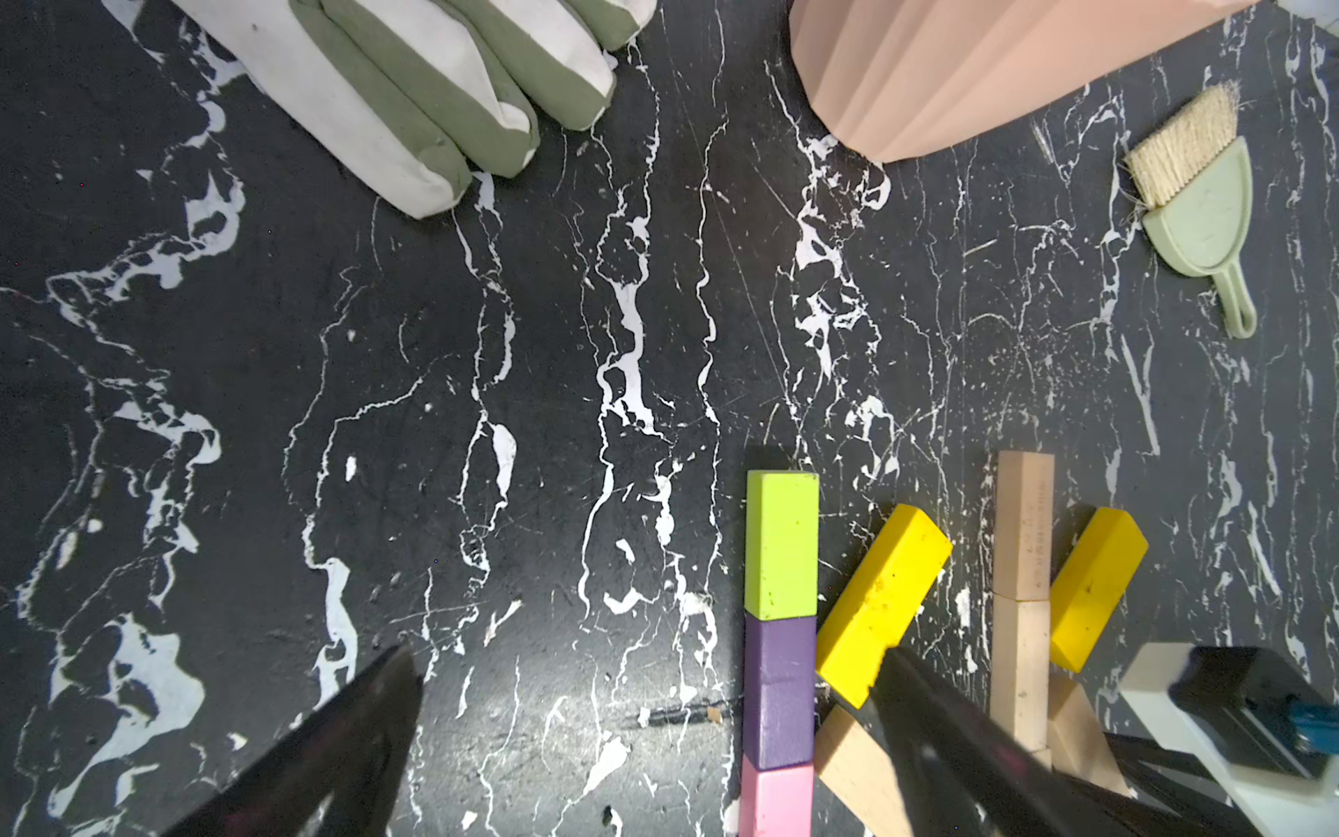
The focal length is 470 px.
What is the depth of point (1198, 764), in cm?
18.1
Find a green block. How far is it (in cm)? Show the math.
Location: (783, 492)
Endpoints: (746, 545), (816, 546)
Apparent size = √((816 - 746)² + (546 - 545)²) = 70 px
Actual size ≈ 3.2 cm
Distance = focal length · actual size / apparent size = 470 · 3.2 / 70 = 21.5 cm
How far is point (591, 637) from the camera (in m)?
0.198
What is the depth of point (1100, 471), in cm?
29.6
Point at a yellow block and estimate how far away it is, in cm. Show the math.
Location: (867, 623)
Endpoints: (831, 684), (928, 518)
Apparent size = √((928 - 831)² + (684 - 518)²) = 192 px
Actual size ≈ 8.9 cm
Distance = focal length · actual size / apparent size = 470 · 8.9 / 192 = 21.8 cm
